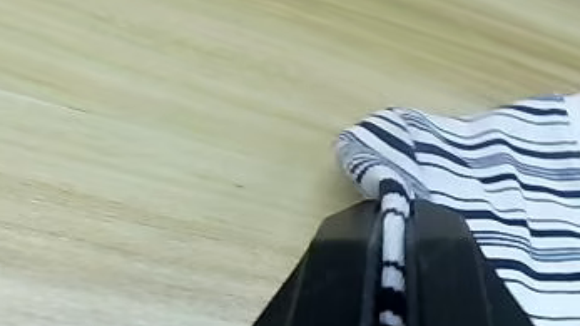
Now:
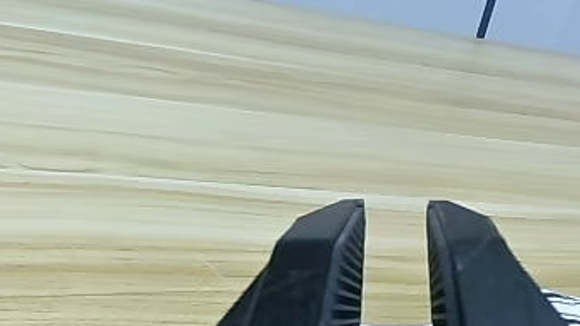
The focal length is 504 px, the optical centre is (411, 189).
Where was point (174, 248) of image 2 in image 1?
out of view
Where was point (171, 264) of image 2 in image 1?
[417, 5]
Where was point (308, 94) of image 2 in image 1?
out of view
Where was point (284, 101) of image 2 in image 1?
out of view
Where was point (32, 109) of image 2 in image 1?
out of view
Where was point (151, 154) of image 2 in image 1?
out of view
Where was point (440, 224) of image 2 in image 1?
on the gripper
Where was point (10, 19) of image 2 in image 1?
out of view
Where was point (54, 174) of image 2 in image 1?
out of view
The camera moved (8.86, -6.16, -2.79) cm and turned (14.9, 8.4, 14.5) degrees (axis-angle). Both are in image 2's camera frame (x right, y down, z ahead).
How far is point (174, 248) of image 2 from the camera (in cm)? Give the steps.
Same point in image 1: out of view, so can't triangulate
Depth by eye ≈ 30.1 cm
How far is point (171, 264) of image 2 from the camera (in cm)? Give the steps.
Same point in image 1: (417, 5)
Lens distortion: small
Without the rotation = (417, 5) rotated by (-14.9, -8.4, -14.5) degrees = (316, 154)
Shift in x = 316 − 171 = 145 px
Pixels from centre = 316 − 411 = -95 px
Depth = (focal length × move right − pixels from centre × move ahead) ÷ shift = (504 × 8.86 − (-95) × (-2.79)) ÷ 145 = (4465.44 − 265.05) ÷ 145 = 4200.39 ÷ 145 = 29.0 cm
